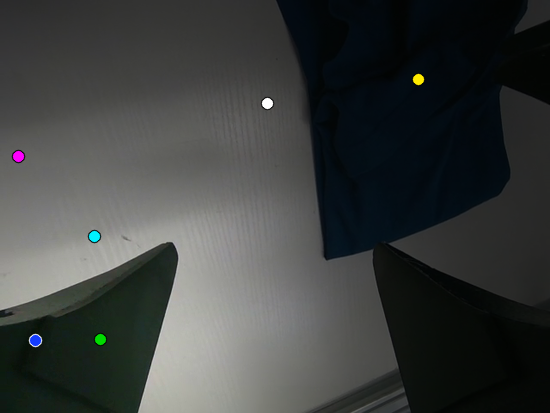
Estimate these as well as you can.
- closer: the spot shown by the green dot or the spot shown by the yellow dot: spot shown by the green dot
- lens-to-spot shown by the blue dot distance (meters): 0.065
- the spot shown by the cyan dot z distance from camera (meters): 0.244
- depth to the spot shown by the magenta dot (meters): 0.212
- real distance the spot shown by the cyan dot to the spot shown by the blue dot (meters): 0.199
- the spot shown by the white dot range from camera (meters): 0.258
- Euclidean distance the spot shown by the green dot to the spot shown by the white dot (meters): 0.210
